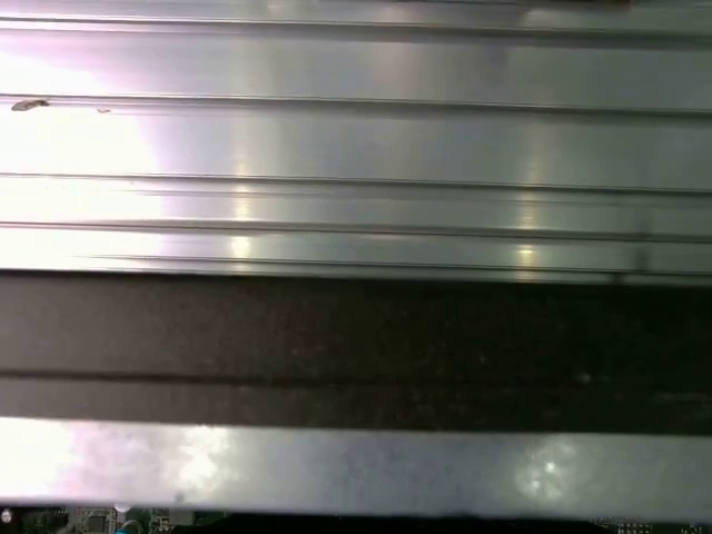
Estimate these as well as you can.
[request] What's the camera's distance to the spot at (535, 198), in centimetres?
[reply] 24.6 cm
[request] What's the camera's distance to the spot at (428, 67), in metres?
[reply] 0.218 m
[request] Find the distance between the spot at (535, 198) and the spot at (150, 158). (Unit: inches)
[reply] 8.4 in
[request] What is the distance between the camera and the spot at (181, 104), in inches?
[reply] 8.8 in
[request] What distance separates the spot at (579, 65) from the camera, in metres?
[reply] 0.216 m
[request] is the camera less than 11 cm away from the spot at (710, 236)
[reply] Nope
